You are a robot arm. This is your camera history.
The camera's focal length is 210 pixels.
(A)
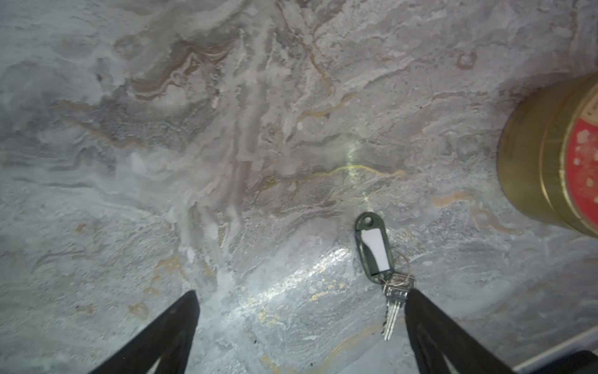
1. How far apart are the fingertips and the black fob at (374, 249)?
3.3 inches.
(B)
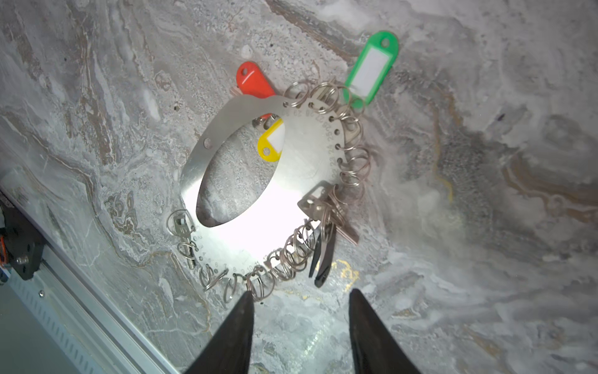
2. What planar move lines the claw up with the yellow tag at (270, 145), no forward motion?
0.9 inches left, then 1.5 inches up.
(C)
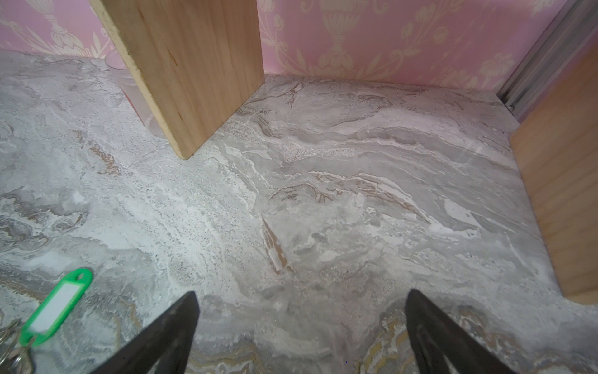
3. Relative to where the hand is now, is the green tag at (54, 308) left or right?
Left.
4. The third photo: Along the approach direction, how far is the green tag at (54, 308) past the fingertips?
1.6 inches.
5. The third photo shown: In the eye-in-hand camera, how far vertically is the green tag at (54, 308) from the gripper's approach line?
2.3 inches down.
